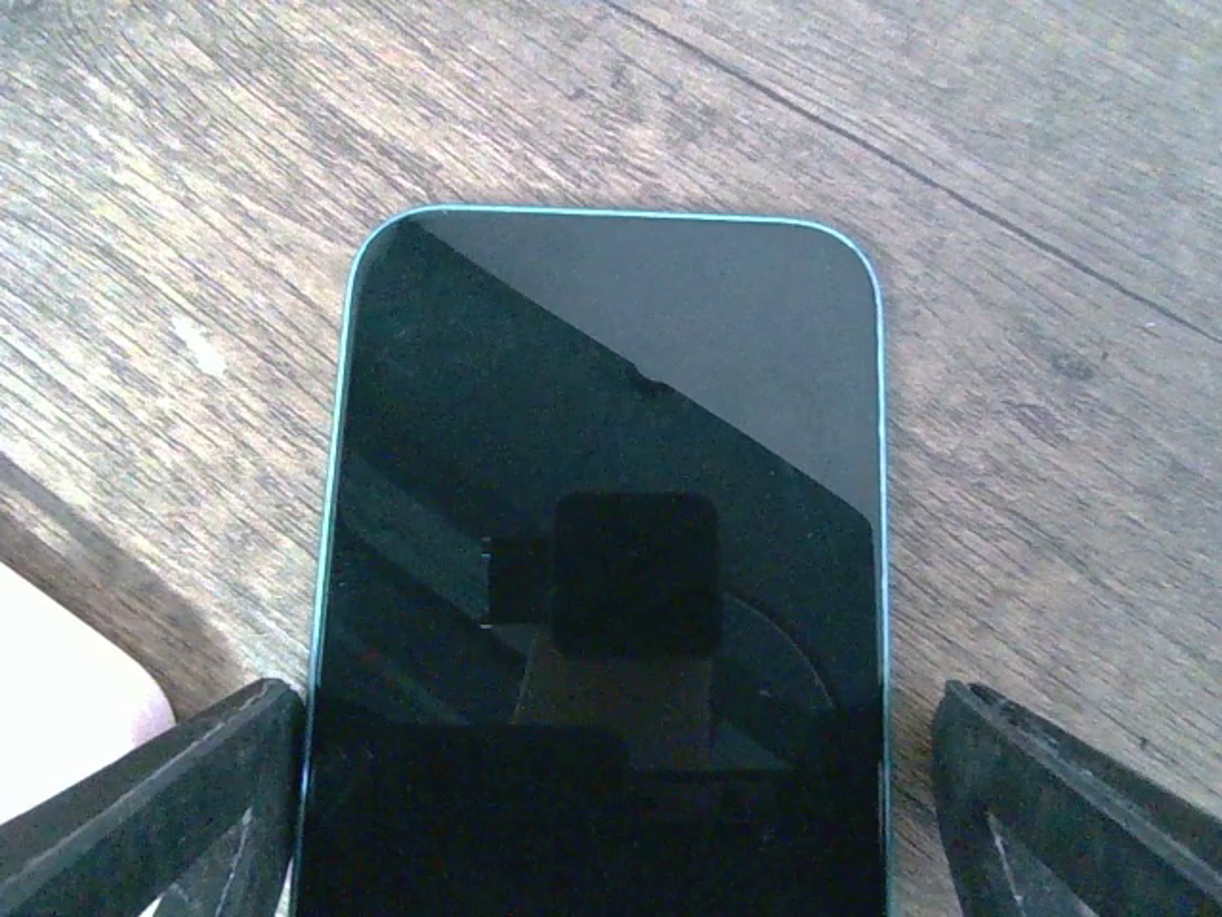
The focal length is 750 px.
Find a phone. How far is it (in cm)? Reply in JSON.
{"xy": [600, 667], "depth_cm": 9.1}
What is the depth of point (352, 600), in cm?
9.2
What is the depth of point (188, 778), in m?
0.071
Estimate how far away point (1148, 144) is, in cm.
10.9
